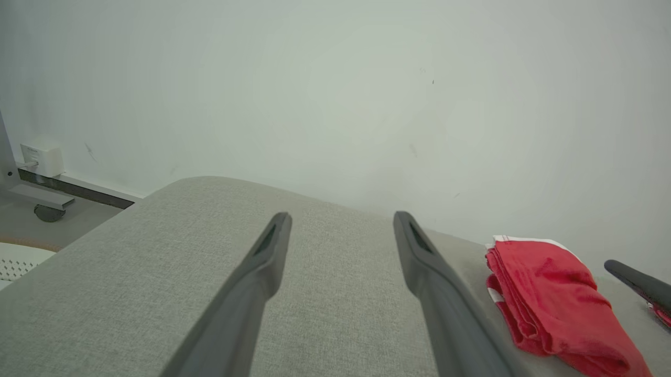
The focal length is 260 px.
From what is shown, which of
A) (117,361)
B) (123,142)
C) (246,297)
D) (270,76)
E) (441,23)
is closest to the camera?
(246,297)

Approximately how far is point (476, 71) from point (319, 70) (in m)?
0.339

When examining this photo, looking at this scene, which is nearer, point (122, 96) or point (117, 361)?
point (117, 361)

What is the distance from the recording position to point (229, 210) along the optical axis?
0.357 m

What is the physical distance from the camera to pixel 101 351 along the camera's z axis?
17.1 cm

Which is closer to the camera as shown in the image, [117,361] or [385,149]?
[117,361]

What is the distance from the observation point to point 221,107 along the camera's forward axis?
653mm

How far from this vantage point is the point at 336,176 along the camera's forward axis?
677 millimetres

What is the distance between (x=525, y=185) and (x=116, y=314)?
777mm

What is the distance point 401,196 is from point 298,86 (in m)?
0.376

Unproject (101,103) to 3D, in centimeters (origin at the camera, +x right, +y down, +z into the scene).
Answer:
(-64.3, -21.6, 69.9)

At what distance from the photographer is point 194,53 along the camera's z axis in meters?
0.610

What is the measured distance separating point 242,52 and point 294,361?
0.619 meters

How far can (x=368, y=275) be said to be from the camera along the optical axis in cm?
28.7

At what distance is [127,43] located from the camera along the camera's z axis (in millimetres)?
621

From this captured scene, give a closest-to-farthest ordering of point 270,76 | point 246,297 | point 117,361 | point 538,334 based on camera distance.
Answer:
1. point 246,297
2. point 117,361
3. point 538,334
4. point 270,76

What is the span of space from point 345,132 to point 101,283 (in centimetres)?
51.7

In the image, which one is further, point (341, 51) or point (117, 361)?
point (341, 51)

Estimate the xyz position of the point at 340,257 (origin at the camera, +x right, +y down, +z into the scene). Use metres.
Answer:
(0.009, 0.091, 0.307)

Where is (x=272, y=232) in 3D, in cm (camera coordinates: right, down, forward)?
(-2.1, 1.8, 9.0)

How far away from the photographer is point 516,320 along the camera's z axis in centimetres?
25.2

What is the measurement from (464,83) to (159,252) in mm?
614

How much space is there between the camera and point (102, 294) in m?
0.210
